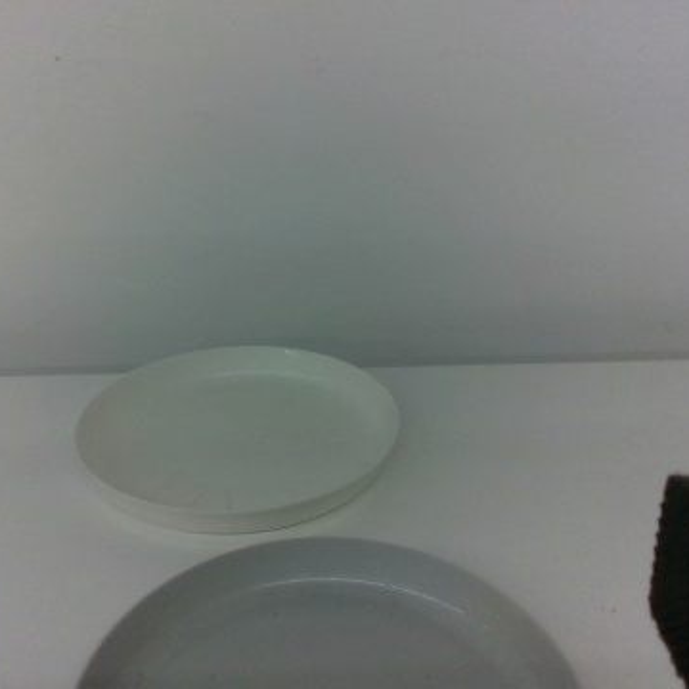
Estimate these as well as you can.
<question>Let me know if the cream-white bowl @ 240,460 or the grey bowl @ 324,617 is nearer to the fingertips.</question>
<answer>the grey bowl</answer>
